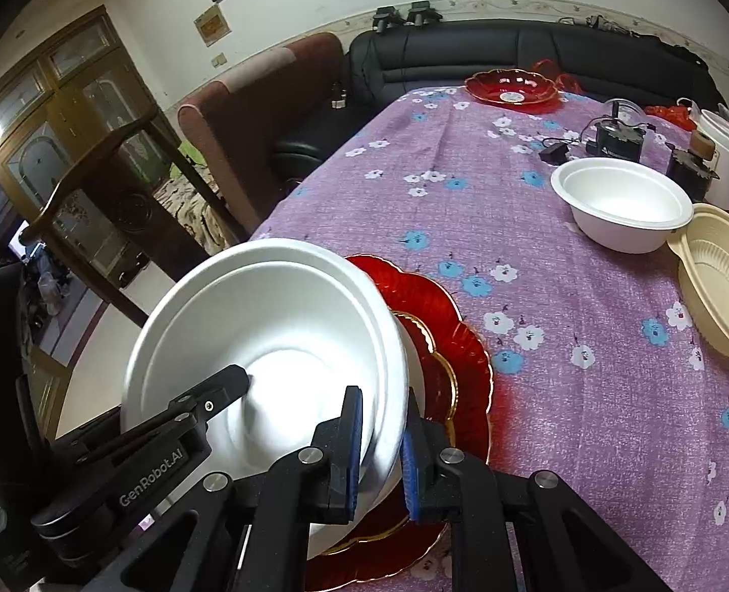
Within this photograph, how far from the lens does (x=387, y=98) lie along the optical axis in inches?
49.25

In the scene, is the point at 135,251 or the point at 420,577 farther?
the point at 135,251

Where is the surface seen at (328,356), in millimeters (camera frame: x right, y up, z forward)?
(-20, -33, 166)

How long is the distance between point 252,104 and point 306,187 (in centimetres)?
102.8

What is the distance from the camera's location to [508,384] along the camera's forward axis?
0.172 metres

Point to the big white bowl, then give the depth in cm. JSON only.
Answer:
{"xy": [278, 350], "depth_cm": 18.0}

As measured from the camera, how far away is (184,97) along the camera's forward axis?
2081 millimetres

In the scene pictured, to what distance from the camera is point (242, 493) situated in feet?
0.215

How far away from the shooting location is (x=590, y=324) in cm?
17.3

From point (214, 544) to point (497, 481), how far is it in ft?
0.240

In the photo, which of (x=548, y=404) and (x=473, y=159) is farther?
(x=473, y=159)

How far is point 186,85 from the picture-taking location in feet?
6.434

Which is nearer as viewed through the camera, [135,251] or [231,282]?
[231,282]

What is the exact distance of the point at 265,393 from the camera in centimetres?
16.8

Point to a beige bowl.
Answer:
(728,294)

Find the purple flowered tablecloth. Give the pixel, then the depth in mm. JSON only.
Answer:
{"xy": [556, 249], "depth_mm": 217}

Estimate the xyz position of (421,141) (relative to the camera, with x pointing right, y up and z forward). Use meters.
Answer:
(0.076, 0.213, 0.381)

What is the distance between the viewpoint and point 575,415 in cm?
14.4

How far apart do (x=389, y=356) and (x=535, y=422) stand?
114 mm

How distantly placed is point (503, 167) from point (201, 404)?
13.86 inches

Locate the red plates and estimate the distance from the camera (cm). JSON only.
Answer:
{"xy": [460, 350], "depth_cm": 15.4}
